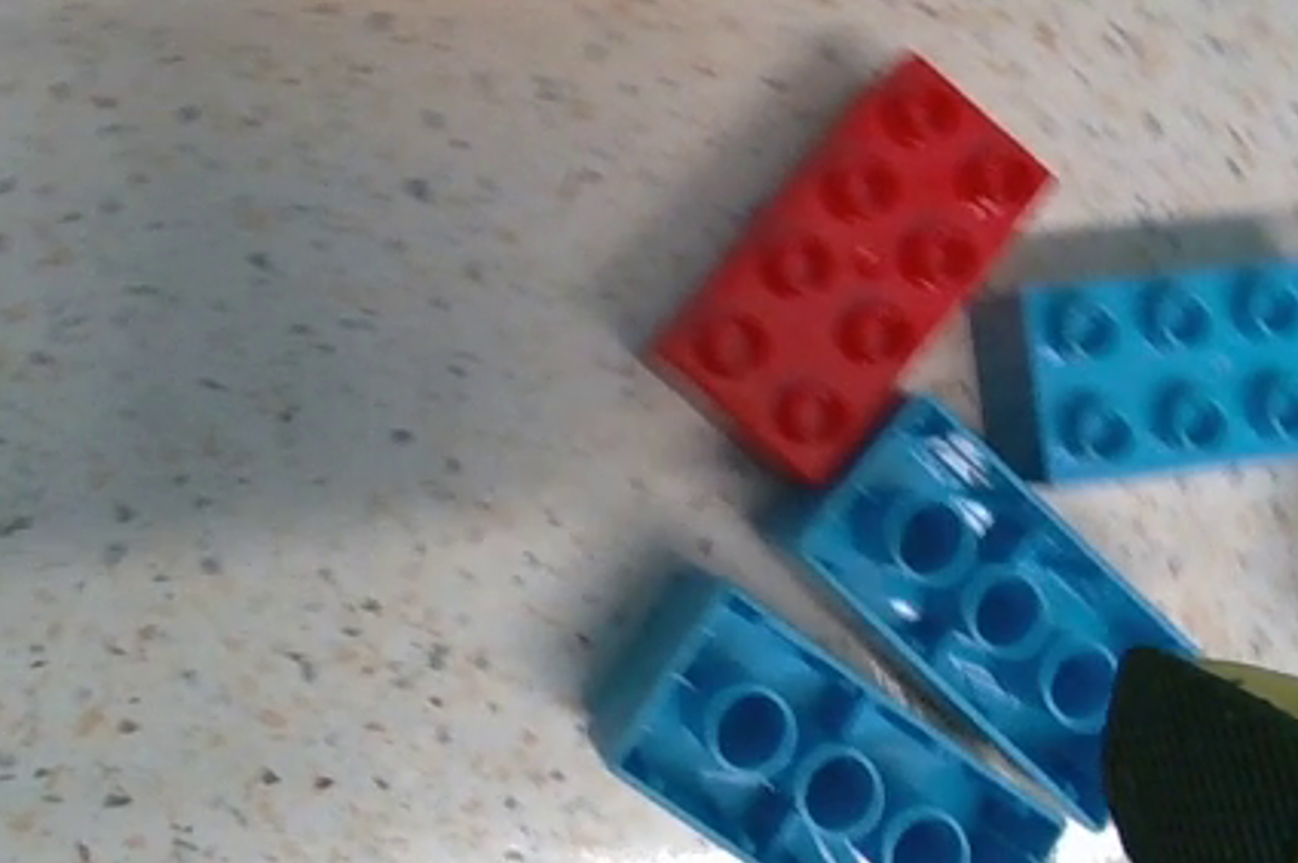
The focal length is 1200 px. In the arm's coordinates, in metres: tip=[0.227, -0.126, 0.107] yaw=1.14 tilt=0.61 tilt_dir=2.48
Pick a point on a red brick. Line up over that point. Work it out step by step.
Red brick: at (852, 267)
Spot straight below the gripper: (442, 568)
Error right in the picture ≈ 0.060 m
Error up in the picture ≈ 0.046 m
Picture right, in the arm's axes = (cos(yaw), sin(yaw)) = (cos(1.14), sin(1.14)) = (0.418, 0.909)
Picture up, in the arm's axes = (-sin(yaw), cos(yaw)) = (-0.909, 0.418)
Move = error right * picture right + error up * picture up = 0.060 * (0.418, 0.909) + 0.046 * (-0.909, 0.418) = (-0.017, 0.074) m
Target = tip + move = (0.227, -0.126) + (-0.017, 0.074) = (0.210, -0.052) m
Length of the move = sqrt((-0.017)^2 + 0.074^2) = 0.076 m
Lined up before moving (within 0.02 m)? 0.076 >= 0.02, so no
